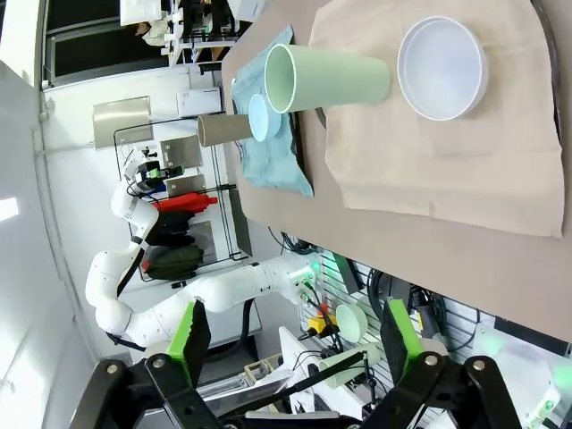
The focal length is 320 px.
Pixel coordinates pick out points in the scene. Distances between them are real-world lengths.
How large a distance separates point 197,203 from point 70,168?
6.146 feet

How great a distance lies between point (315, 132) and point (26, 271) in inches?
151.25

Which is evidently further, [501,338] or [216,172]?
[216,172]

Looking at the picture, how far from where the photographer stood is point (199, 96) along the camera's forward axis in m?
4.108

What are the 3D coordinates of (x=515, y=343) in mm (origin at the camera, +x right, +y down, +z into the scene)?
(386, 211, 436)

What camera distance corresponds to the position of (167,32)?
2828 millimetres

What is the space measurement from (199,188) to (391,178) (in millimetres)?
4208

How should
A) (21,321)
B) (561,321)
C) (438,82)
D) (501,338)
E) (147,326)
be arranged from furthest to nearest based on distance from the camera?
(21,321)
(147,326)
(501,338)
(438,82)
(561,321)

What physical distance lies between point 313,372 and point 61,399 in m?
3.780

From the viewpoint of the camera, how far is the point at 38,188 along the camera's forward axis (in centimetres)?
335.7

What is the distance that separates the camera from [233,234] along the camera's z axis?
4.620 m

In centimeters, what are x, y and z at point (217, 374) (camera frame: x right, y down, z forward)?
(-119.5, 250.6, 483.5)

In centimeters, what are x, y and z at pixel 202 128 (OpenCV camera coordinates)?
(-23.2, -24.5, 81.1)

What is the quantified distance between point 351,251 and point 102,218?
4273mm

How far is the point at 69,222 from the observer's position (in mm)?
3752

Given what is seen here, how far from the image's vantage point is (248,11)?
7.500 feet

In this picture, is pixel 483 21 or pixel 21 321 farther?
pixel 21 321

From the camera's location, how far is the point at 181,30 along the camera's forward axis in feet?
8.304

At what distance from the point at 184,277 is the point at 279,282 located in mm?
3689

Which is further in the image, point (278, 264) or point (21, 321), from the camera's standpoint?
point (21, 321)

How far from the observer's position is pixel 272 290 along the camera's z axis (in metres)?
1.050

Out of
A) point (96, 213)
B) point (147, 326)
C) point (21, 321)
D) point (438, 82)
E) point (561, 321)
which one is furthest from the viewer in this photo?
point (96, 213)

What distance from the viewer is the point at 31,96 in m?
3.065
